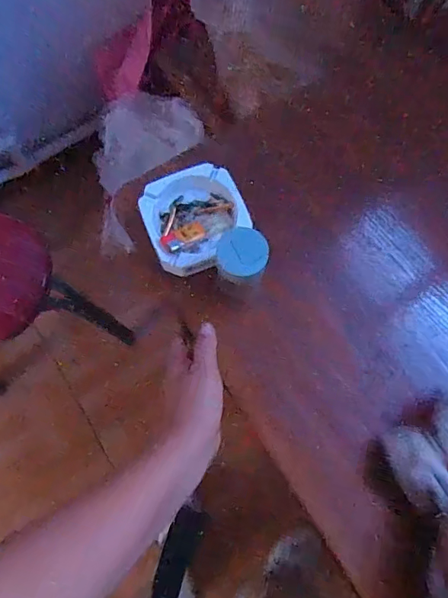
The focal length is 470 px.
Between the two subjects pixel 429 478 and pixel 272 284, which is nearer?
pixel 429 478

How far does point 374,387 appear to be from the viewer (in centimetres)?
49.0

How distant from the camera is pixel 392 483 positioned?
42.9 cm

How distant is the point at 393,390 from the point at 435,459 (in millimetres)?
83

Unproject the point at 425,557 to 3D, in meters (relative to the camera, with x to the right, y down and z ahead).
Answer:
(0.168, 0.215, 0.391)

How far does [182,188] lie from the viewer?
0.524 meters

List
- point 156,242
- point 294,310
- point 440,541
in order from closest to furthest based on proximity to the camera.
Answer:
point 440,541
point 156,242
point 294,310

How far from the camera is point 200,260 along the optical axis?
500 millimetres

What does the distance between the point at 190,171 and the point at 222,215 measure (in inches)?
2.45

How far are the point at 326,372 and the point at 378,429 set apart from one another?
3.12 inches

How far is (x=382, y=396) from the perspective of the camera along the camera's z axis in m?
0.483

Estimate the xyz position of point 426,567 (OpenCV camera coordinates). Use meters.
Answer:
(0.167, 0.222, 0.387)

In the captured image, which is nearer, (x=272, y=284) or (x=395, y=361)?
(x=395, y=361)

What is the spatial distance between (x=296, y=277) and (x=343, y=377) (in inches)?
5.12

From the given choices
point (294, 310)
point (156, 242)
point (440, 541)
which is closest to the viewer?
point (440, 541)

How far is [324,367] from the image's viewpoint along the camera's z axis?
515 mm

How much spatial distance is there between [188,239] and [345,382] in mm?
225

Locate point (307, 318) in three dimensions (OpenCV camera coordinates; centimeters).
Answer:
(9.7, 2.3, 54.3)

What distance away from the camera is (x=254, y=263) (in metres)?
0.439

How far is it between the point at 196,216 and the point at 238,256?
103mm

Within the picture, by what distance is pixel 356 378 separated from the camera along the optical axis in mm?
501

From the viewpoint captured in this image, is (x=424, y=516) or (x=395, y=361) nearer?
(x=424, y=516)

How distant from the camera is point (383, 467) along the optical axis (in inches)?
17.21
